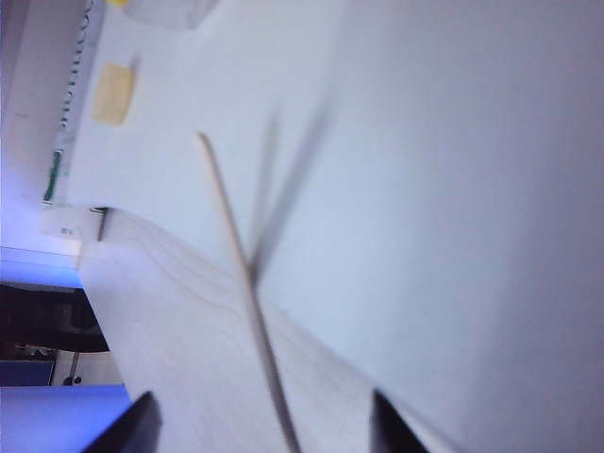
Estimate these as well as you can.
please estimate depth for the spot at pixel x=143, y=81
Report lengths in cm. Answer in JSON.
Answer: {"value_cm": 20.3}
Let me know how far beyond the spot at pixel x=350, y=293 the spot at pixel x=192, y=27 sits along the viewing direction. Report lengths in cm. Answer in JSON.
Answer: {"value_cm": 7.9}
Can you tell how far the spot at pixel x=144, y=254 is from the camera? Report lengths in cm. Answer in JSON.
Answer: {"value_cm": 36.6}
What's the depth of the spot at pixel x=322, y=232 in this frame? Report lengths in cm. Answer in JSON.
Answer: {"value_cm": 7.2}
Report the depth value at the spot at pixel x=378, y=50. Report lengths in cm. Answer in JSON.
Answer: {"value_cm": 6.8}
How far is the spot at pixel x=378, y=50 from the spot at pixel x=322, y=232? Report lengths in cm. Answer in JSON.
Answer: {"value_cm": 3.0}
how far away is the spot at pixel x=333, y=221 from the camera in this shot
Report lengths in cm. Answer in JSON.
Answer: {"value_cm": 7.0}
